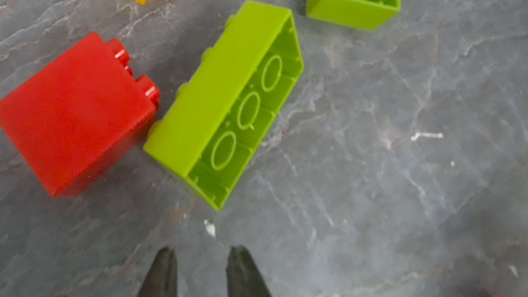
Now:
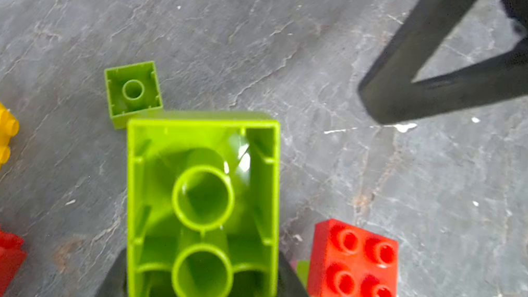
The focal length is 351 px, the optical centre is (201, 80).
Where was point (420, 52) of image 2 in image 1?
moved
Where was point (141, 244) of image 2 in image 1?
moved
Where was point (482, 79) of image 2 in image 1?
moved
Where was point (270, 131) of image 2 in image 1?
moved
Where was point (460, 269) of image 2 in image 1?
out of view
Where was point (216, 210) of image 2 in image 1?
moved
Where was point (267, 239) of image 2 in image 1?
moved
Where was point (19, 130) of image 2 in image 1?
out of view
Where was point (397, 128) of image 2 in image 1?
out of view
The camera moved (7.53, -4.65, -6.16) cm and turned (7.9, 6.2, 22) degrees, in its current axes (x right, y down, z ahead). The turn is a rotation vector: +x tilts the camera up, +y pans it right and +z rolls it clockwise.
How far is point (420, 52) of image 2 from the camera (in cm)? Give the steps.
Same point in image 1: it moved, so can't triangulate
Depth ≈ 11.3 cm
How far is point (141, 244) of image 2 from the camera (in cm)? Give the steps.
Same point in image 1: it moved, so can't triangulate
Depth ≈ 7.7 cm
